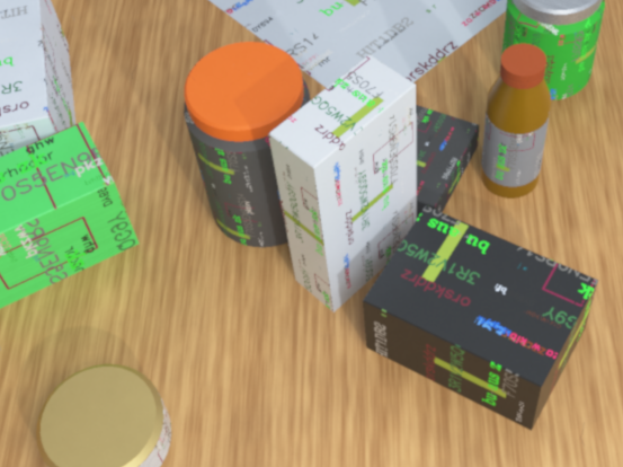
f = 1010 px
### Along the viewing direction, how far away is the surface at (47, 88)?
75.7 cm.

### Which is closer to where the photo was taken from, the can located at (104, 430) or the surface at (329, 76)?
The can located at (104, 430).

### Can you estimate how far the can located at (104, 430) is from the jar located at (558, 17)?
43.7 cm.

### Does the jar located at (558, 17) appear closer to the camera than the box located at (348, 179) in this picture?
No.

### Which one is less deep in the scene, the surface at (481, 285) or the surface at (558, 86)?
The surface at (481, 285).

### How far is the surface at (142, 397) from me, looking through this camera?
66.3 cm.

### Length of the straight line joining the surface at (47, 88) and the box located at (348, 179)?
26.9 cm.

